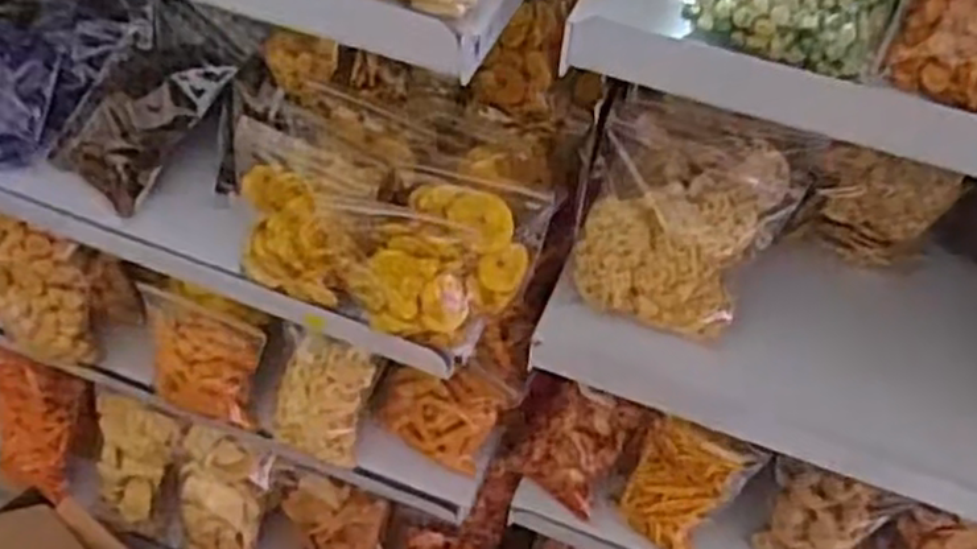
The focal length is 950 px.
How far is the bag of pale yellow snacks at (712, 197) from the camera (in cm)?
71.9
